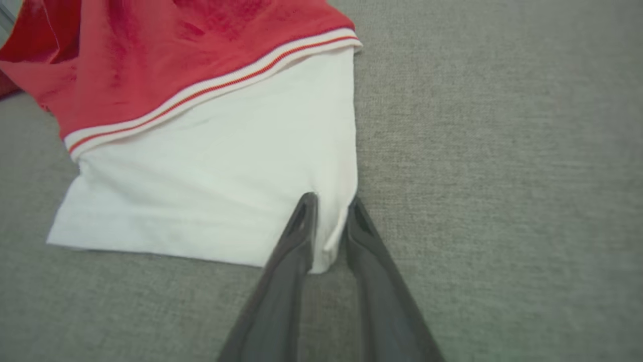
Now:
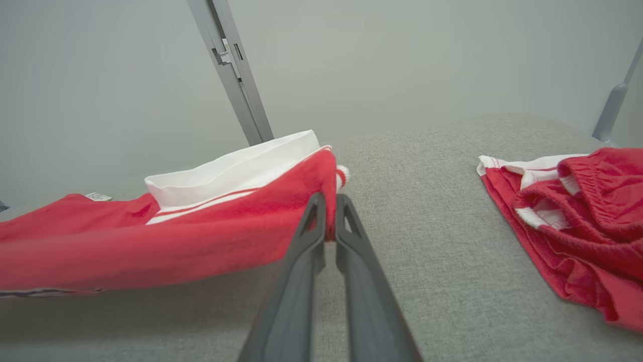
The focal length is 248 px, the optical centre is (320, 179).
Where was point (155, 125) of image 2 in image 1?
out of view
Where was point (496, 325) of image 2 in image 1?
out of view
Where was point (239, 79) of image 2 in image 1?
out of view
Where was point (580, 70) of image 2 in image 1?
out of view
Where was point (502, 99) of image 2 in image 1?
out of view
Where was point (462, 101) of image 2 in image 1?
out of view
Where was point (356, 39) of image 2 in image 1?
out of view
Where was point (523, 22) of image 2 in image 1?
out of view
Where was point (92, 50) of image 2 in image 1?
out of view
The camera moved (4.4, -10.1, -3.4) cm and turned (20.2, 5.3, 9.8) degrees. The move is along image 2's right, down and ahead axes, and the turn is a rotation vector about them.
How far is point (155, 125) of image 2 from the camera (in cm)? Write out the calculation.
Same point in image 1: out of view, so can't triangulate
Depth by eye ≈ 65.6 cm
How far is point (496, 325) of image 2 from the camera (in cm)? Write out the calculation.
Same point in image 1: out of view, so can't triangulate
Depth by eye ≈ 14.4 cm
